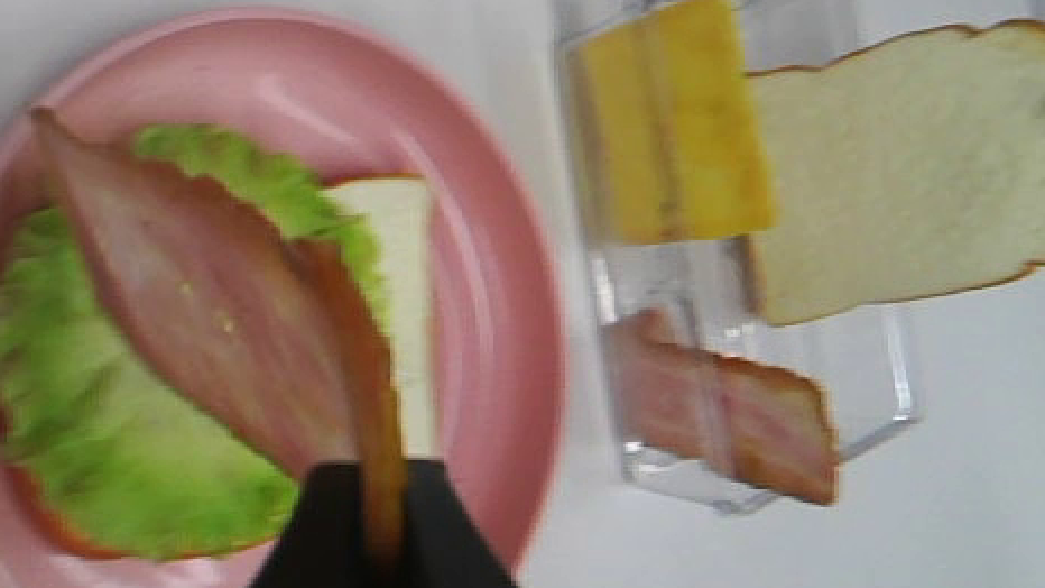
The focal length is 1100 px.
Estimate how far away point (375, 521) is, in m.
0.102
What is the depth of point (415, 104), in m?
0.352
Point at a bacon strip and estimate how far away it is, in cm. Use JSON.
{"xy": [743, 416], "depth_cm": 37.6}
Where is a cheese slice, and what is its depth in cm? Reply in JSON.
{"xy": [673, 164], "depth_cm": 38.3}
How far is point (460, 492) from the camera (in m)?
0.370
